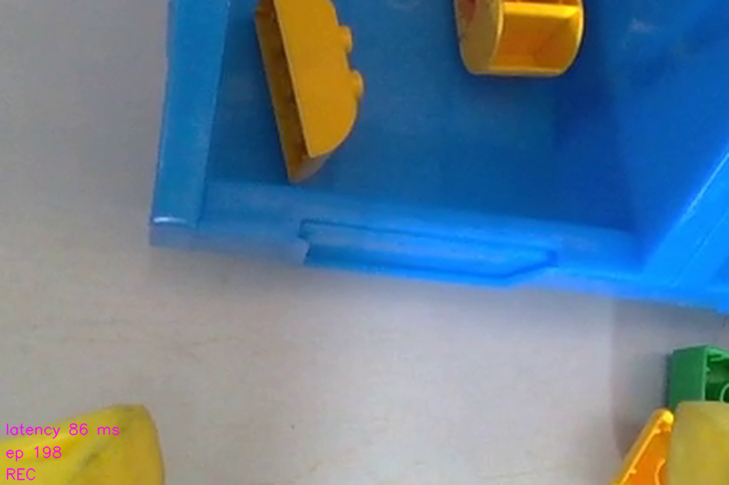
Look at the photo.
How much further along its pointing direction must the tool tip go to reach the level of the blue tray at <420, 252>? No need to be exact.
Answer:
~12 cm
